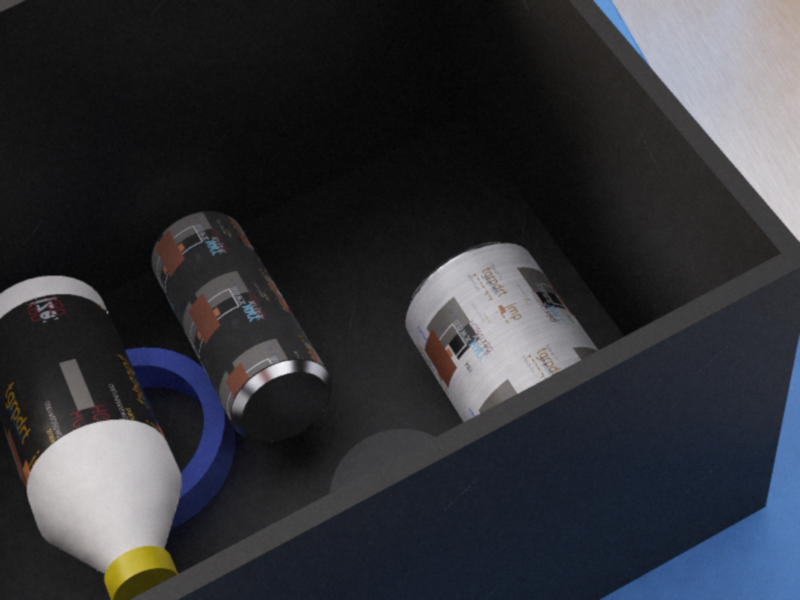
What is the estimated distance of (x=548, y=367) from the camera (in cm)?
66.6

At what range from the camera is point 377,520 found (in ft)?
1.651

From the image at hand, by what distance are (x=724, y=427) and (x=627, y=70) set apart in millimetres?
152

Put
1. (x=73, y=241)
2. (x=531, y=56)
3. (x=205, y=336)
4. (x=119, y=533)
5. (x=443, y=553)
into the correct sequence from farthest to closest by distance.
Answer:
(x=73, y=241)
(x=205, y=336)
(x=531, y=56)
(x=119, y=533)
(x=443, y=553)

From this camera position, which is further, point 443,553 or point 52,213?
point 52,213

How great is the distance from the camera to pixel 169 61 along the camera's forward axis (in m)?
0.703

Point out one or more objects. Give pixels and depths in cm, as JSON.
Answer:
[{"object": "bottle", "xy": [85, 434], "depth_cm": 63.9}]

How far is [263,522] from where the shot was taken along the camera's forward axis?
0.725 m

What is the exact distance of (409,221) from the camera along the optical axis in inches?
31.91

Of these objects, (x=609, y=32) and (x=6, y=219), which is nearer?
(x=609, y=32)

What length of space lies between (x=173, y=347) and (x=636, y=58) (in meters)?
0.331

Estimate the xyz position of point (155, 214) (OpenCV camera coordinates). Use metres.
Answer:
(-0.133, -0.047, 0.782)

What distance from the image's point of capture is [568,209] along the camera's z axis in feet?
2.416

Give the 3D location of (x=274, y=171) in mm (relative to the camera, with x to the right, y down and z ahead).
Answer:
(-70, -72, 802)

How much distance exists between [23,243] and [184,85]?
0.400ft

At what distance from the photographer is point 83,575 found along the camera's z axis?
72.4 centimetres

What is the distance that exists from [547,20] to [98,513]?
0.290 m

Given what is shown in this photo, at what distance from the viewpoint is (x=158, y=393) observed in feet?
2.538
